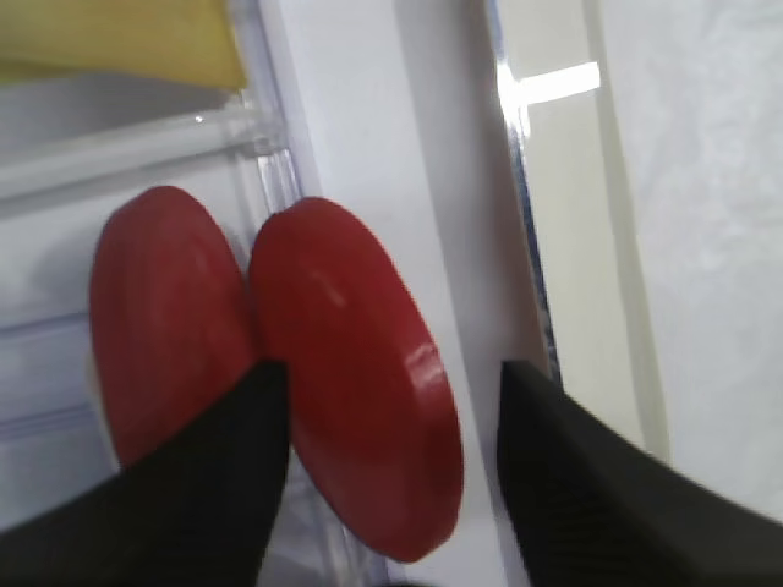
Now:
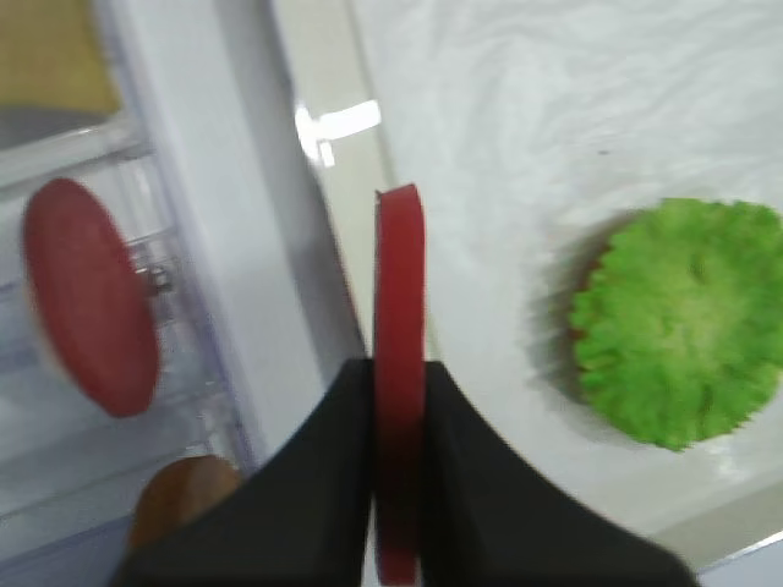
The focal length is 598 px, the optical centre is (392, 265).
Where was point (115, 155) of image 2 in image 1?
[235, 150]
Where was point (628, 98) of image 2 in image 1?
out of view
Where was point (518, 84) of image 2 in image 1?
out of view
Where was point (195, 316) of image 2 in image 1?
hidden
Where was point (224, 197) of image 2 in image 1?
[375, 221]
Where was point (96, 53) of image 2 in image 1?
[222, 1]
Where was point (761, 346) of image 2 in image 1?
out of view
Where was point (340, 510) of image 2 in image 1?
on the gripper
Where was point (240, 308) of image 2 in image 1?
hidden
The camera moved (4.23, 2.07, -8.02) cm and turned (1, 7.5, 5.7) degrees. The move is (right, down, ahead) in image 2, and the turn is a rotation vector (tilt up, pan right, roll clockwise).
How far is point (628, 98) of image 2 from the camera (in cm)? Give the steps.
Same point in image 1: out of view, so can't triangulate
Estimated depth ≈ 27.0 cm
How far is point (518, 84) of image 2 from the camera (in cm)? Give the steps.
Same point in image 1: out of view, so can't triangulate
Estimated depth ≈ 26.4 cm
